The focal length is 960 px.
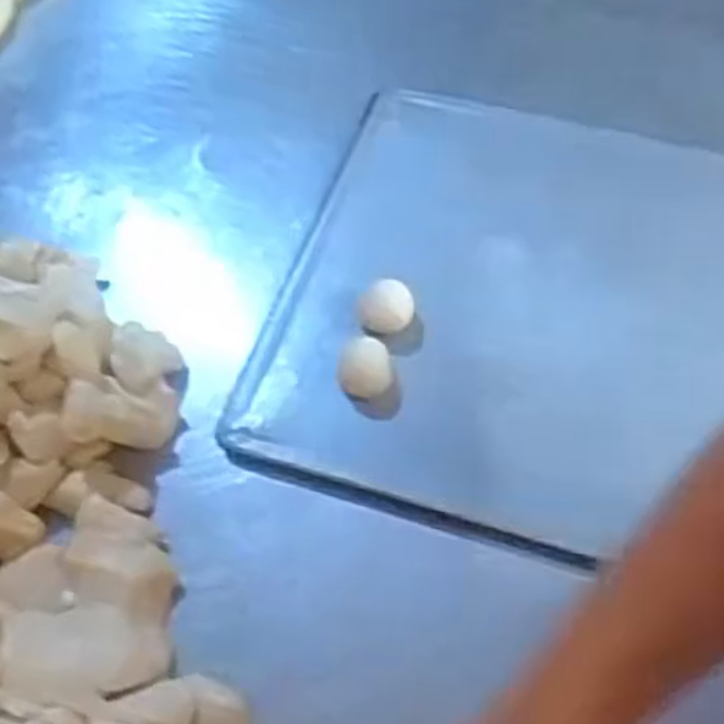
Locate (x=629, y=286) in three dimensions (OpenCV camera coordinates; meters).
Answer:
(0.202, -0.058, 0.720)

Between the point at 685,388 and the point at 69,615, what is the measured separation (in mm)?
459

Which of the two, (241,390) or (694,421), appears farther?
(694,421)

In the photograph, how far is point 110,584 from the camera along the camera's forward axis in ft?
1.850

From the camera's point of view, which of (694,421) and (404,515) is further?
(694,421)

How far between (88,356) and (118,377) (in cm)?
2.3

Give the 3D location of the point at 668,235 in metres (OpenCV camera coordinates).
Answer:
(0.228, -0.094, 0.707)

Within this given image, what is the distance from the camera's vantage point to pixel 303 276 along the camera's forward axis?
2.173 feet

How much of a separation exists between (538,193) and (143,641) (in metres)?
0.410

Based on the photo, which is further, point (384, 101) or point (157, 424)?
point (384, 101)

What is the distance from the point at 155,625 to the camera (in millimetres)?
554

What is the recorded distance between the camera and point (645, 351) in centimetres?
72.6

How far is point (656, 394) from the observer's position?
0.726 metres

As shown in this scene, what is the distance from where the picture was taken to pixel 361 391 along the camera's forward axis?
614 mm

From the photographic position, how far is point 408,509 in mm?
592

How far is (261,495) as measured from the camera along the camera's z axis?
607 millimetres

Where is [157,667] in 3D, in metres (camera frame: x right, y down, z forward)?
(-0.110, 0.165, 0.538)

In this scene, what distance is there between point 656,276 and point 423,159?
0.196 m

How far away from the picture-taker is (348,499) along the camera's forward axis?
0.599m

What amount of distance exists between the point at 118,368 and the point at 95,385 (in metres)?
0.024

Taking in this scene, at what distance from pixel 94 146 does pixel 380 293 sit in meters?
0.302
